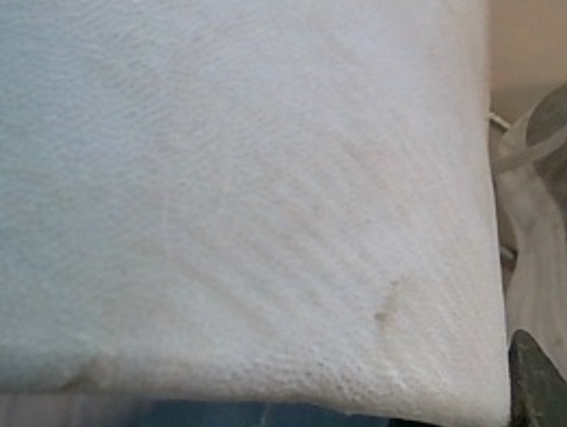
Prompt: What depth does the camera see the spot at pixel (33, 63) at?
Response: 7 centimeters

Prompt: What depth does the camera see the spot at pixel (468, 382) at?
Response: 8 centimeters

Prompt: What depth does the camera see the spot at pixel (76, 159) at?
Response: 6 centimeters

